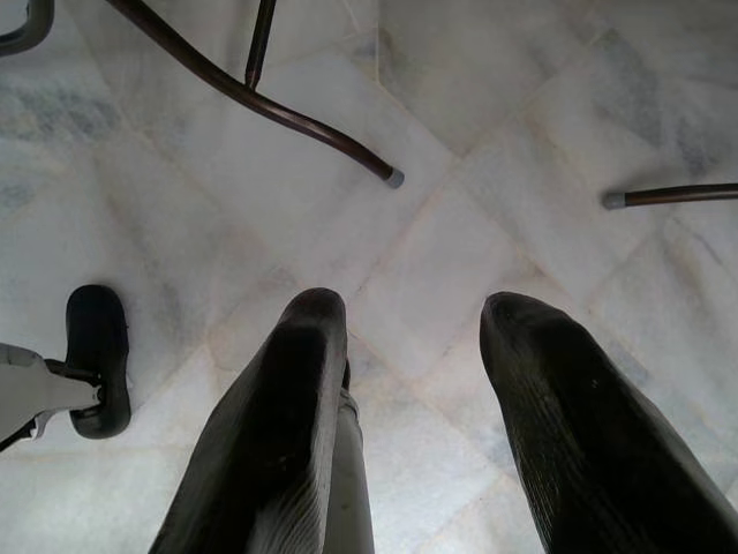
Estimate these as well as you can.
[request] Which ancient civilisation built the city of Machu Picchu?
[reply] The Inca civilisation.
[request] What is the depth value of pixel (x=401, y=438)?
[reply] About 64 centimeters.
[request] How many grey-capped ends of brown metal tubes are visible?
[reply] Two.
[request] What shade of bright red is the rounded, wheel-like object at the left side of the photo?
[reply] It is black, not red.
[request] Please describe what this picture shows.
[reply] The picture shows two dark gripper fingers above a pale marble-like floor, with brown metal tubes near the top and right and a black wheel-like object at the left.
[request] Depth of pixel (x=27, y=376) from the viewer?
[reply] It's about 44 centimeters away.
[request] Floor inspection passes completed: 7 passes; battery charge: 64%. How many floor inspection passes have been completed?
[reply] A total of 7 passes have been completed.
[request] Give the depth of the floor at (x=484, y=104) relative to the camera.
[reply] 71 centimeters from the camera.
[request] How far is pixel (x=130, y=251) to the floor at (x=484, y=104)?
[reply] Around 56 centimeters, point to point.
